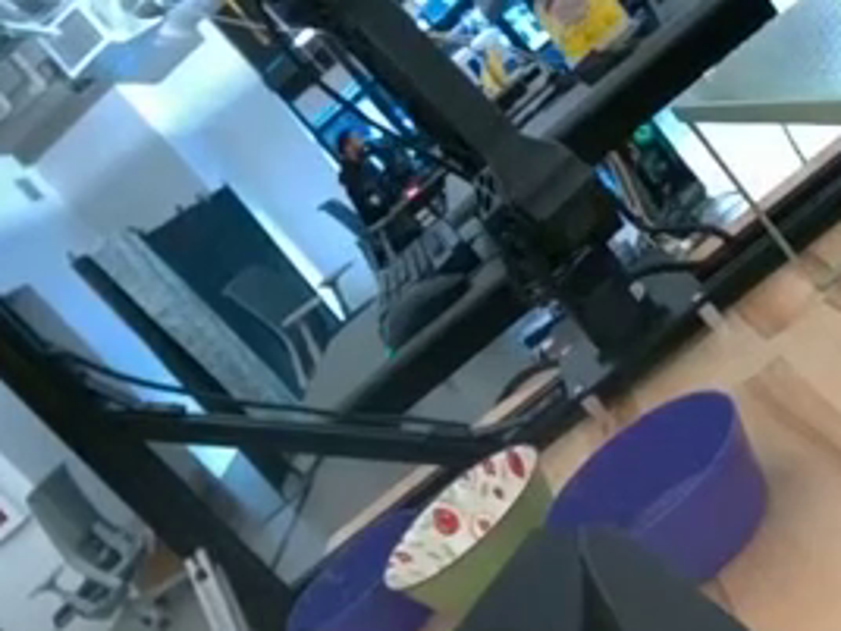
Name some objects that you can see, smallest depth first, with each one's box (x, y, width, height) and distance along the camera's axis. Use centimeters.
purple bowl: [549, 392, 217, 192]; 56.8 cm
office chair: [28, 465, 126, 163]; 519.4 cm

